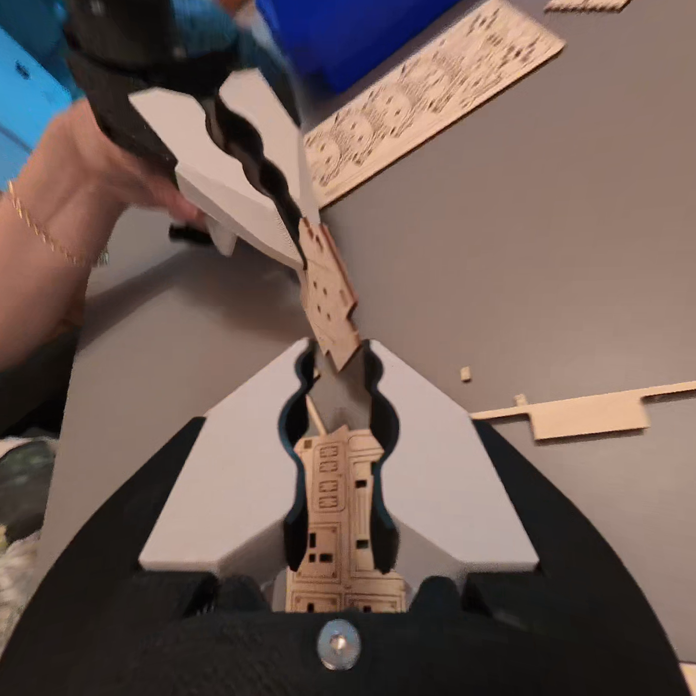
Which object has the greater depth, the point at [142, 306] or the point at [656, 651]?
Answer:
point at [142, 306]
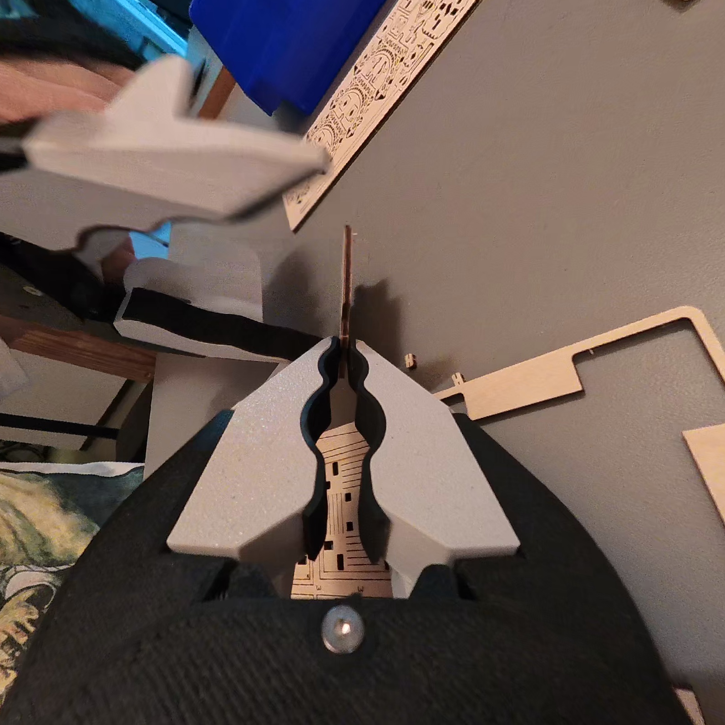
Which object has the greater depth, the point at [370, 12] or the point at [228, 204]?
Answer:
point at [370, 12]
